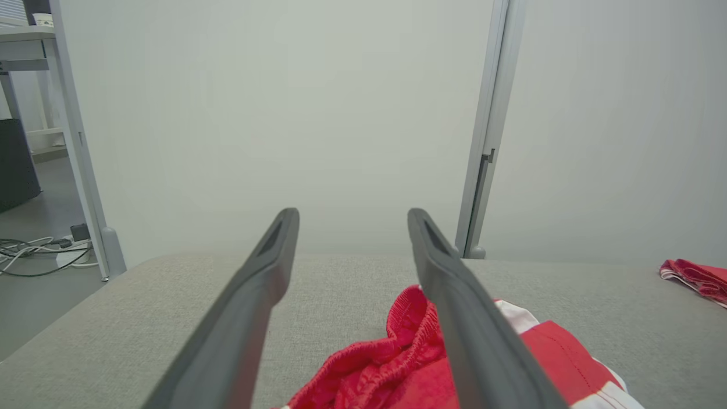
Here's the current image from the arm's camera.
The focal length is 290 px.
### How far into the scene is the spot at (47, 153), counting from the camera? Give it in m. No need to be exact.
Approximately 2.37m.

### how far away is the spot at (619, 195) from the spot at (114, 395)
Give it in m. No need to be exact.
Approximately 1.00m.

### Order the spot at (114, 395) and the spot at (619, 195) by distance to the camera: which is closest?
The spot at (114, 395).

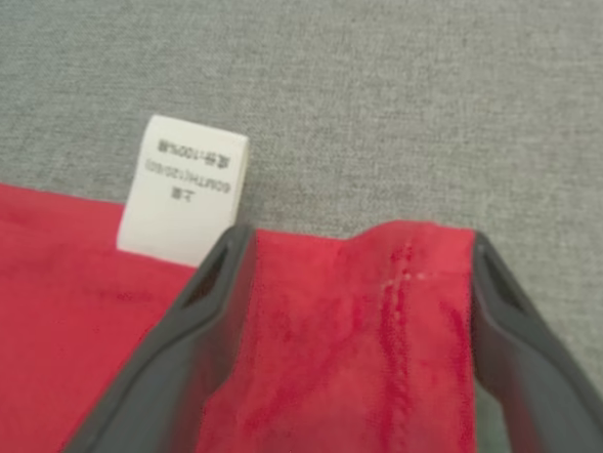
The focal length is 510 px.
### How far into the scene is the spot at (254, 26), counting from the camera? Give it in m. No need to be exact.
Approximately 0.16m.

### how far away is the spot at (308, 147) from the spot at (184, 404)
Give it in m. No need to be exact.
Approximately 0.08m.

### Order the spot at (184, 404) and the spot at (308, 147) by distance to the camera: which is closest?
The spot at (184, 404).

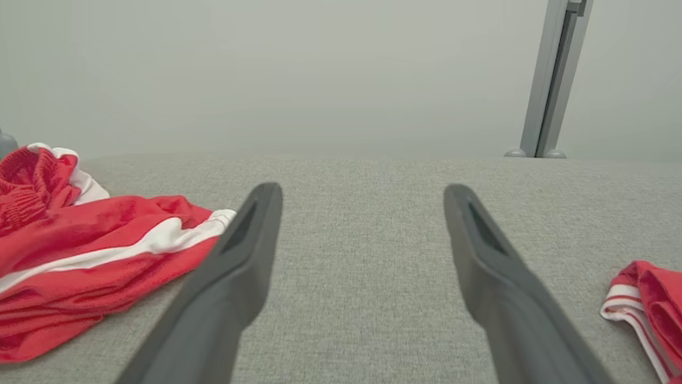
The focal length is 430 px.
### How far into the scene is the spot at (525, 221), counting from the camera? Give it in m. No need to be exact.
Approximately 0.32m.

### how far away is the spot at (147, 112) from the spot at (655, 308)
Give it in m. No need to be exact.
Approximately 0.80m.

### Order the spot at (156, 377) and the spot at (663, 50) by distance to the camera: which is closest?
The spot at (156, 377).

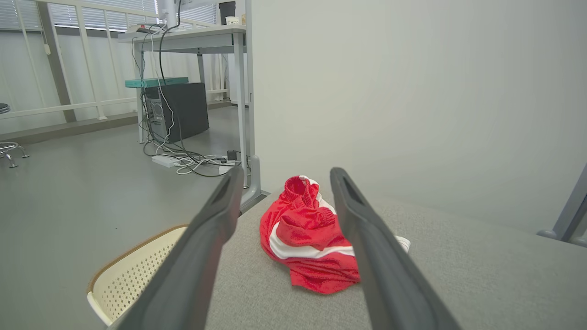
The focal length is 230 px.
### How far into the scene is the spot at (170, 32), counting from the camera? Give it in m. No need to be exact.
Approximately 1.25m.

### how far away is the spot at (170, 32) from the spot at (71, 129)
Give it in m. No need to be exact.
Approximately 1.82m.

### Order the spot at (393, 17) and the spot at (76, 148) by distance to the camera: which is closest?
The spot at (393, 17).

